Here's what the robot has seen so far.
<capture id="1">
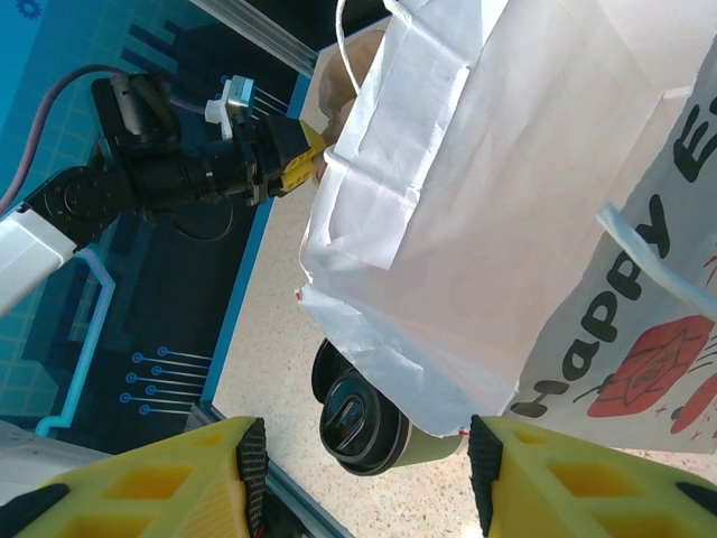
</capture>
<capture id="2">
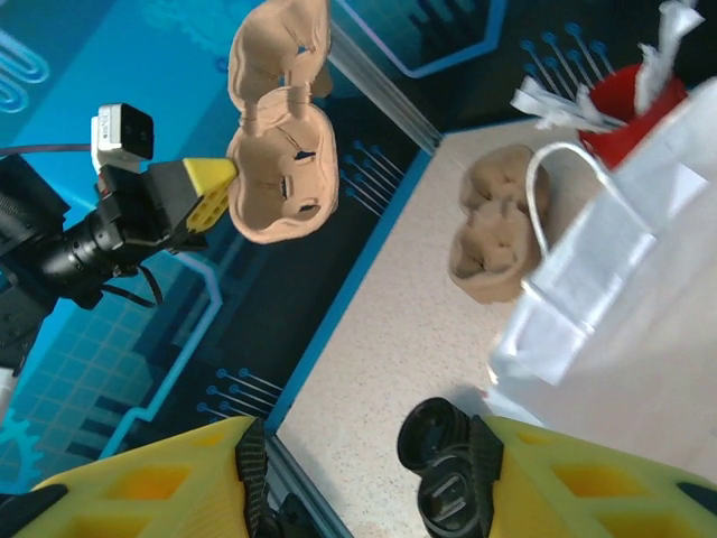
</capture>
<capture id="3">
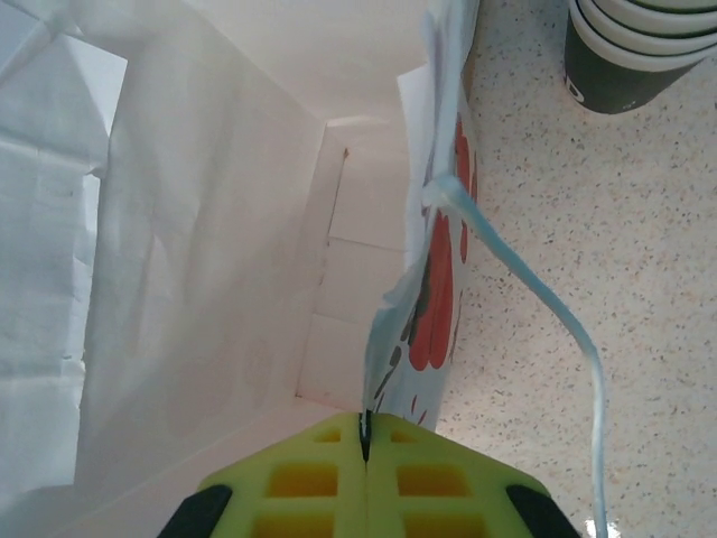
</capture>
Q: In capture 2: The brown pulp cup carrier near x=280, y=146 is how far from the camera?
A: 0.371m
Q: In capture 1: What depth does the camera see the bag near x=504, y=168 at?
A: 0.243m
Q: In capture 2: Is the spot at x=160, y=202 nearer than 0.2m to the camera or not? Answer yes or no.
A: no
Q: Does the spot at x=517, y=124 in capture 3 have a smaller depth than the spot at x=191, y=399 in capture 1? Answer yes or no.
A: yes
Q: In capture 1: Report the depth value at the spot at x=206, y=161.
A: 0.423m
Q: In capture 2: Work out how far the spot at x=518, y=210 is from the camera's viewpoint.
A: 0.536m
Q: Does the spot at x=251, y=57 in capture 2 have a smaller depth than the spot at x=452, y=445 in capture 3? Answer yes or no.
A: no
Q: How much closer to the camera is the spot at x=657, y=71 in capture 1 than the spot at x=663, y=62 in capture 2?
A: 0.111m
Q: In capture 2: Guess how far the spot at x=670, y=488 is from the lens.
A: 0.061m
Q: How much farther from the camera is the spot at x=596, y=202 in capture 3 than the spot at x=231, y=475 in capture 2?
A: 0.230m
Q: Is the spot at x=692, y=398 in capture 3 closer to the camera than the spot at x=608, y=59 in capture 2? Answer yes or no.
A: yes
